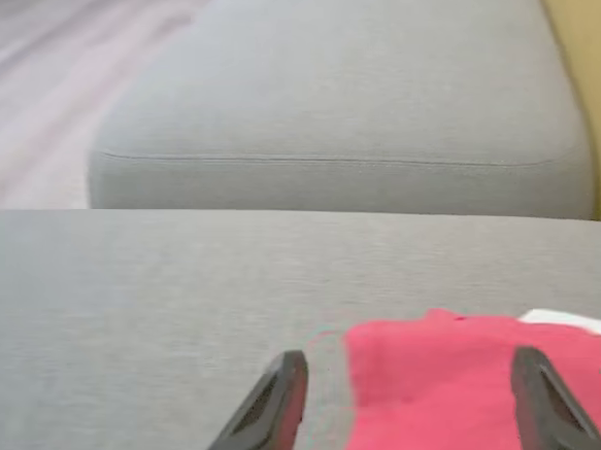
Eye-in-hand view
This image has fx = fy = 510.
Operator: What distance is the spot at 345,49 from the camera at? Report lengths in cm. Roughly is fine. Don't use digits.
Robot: sixty-four centimetres
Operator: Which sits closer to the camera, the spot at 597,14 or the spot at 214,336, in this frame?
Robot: the spot at 214,336
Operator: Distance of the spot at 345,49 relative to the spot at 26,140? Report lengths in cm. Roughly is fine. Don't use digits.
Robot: one hundred four centimetres
